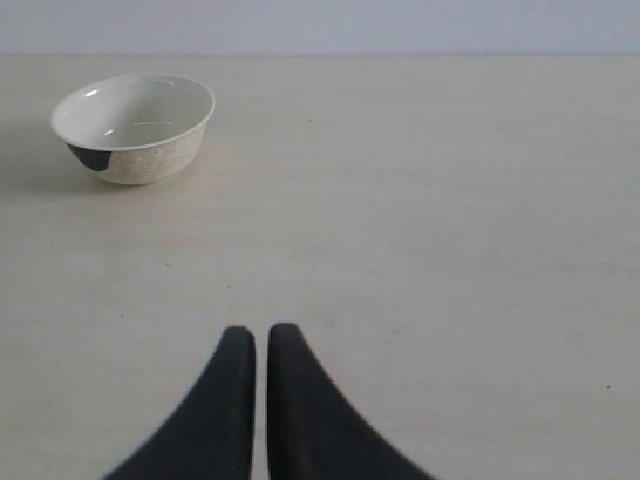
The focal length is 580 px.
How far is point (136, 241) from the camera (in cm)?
41.0
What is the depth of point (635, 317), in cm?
33.5
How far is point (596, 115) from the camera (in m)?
0.52
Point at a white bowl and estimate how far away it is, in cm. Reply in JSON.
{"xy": [133, 129], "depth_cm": 50.3}
